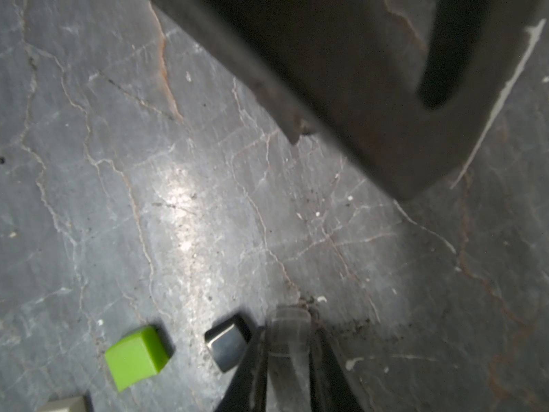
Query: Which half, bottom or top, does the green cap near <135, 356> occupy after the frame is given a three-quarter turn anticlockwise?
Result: Top.
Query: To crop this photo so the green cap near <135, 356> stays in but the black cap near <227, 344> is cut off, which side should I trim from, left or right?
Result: Right.
